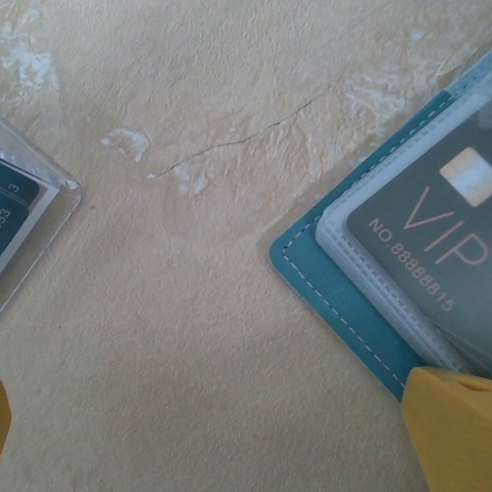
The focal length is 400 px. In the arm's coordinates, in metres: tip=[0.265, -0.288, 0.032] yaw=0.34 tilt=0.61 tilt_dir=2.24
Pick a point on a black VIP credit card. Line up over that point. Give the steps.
Black VIP credit card: pixel (444, 228)
Where the gripper would land: (213, 375)
Offset right in the picture ≈ 0.055 m
Offset up in the picture ≈ 0.037 m
Picture right, in the arm's axes = (cos(yaw), sin(yaw)) = (cos(0.34), sin(0.34)) = (0.943, 0.333)
Picture up, in the arm's axes = (-sin(yaw), cos(yaw)) = (-0.333, 0.943)
Move = offset right * picture right + offset up * picture up = 0.055 * (0.943, 0.333) + 0.037 * (-0.333, 0.943) = (0.040, 0.053) m
New position = tip + move = (0.265, -0.288) + (0.040, 0.053) = (0.305, -0.235) m
Length of the move = sqrt(0.040^2 + 0.053^2) = 0.066 m
Lined up before the move (within 0.02 m)? 0.066 >= 0.02, so no
